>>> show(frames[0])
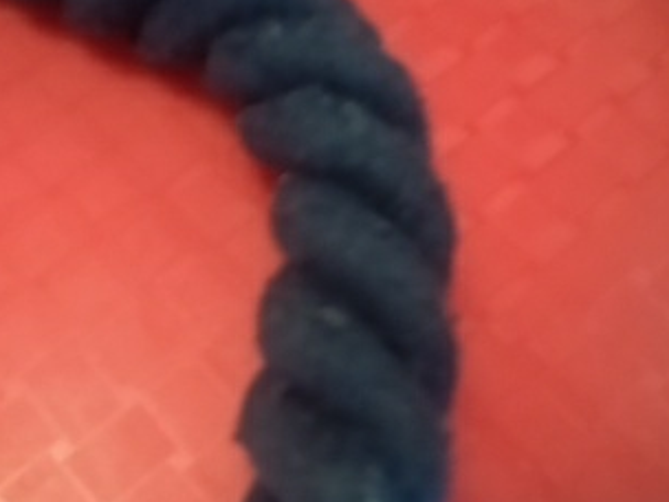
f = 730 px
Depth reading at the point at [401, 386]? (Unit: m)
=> Around 0.065 meters.
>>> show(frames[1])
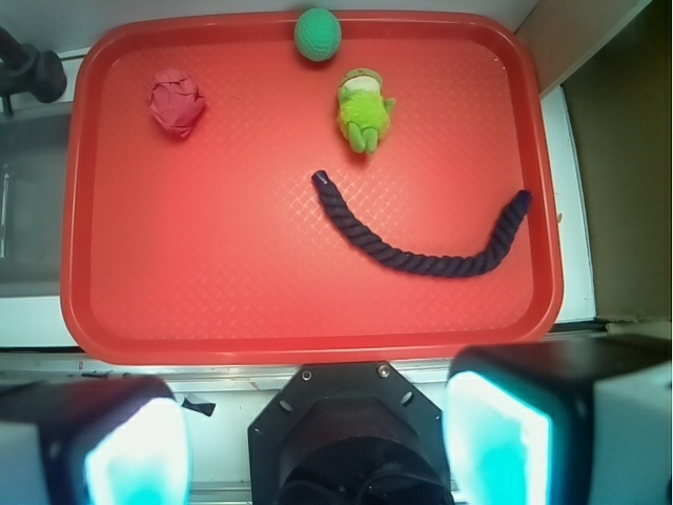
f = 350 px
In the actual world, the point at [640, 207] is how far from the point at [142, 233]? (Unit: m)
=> That's roughly 0.407 meters.
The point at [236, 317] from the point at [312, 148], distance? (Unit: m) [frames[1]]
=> Around 0.157 meters, point to point.
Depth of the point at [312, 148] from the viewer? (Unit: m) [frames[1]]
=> Somewhere near 0.300 meters.
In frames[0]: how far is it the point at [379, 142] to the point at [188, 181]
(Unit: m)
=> Close to 0.023 meters.
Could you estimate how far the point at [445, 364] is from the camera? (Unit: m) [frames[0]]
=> Looks like 0.069 meters.
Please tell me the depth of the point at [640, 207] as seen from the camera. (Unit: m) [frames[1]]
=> The point at [640, 207] sits about 0.252 meters away.
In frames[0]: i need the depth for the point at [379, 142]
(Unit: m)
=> Looks like 0.073 meters.
